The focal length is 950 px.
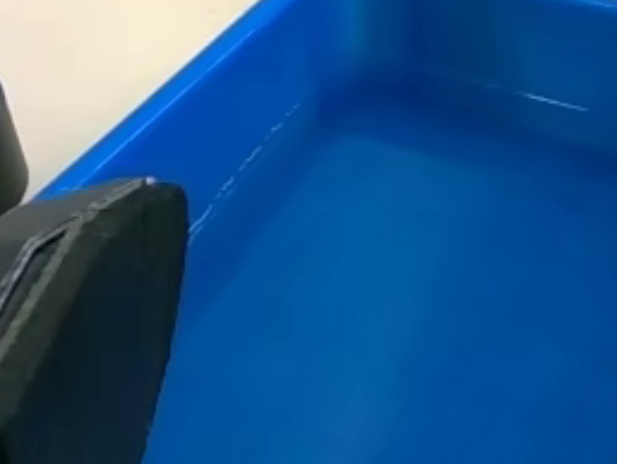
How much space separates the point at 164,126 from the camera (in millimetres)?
314

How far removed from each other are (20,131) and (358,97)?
146mm

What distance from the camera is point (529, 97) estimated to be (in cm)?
37.7

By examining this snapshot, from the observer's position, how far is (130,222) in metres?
0.084

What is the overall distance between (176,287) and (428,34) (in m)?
0.308

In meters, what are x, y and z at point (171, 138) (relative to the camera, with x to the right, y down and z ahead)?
(-0.044, -0.031, 0.319)

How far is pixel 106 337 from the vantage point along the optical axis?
0.077 meters

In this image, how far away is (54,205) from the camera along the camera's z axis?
0.083 m

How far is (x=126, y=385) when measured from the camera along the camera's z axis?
0.271ft

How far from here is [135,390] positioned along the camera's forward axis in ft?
0.279

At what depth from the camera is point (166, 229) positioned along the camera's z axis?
0.095 meters

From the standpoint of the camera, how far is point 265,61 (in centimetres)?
36.2

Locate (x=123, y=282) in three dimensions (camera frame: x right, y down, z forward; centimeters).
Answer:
(-1.5, 0.4, 8.1)

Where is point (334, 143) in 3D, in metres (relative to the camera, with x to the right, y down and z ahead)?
(0.012, -0.037, 0.397)

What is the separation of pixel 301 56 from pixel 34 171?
0.384 ft
